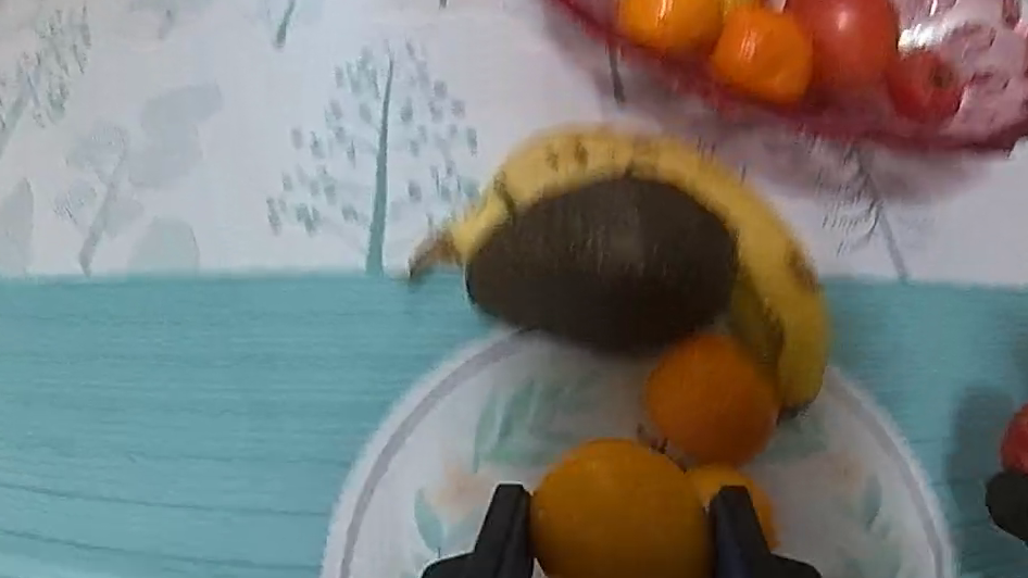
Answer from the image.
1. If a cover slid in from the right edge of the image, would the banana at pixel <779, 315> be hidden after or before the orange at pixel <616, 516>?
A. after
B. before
B.
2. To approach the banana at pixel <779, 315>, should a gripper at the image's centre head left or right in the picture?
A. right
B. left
A.
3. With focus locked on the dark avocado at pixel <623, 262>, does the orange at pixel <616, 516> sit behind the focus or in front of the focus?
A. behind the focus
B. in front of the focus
B.
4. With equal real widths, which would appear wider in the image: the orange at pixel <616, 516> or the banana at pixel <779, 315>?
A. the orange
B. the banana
A.
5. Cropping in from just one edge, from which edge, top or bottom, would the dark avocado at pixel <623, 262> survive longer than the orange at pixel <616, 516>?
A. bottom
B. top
A.
